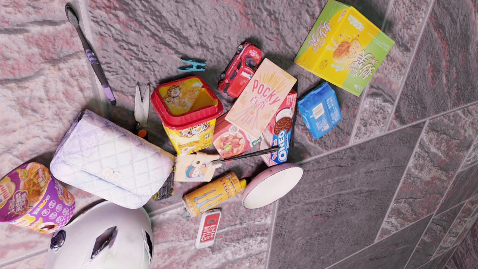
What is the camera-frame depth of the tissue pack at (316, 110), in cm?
89.1
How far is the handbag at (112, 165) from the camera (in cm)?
63.6
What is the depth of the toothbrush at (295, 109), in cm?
86.9
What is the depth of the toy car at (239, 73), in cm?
70.7
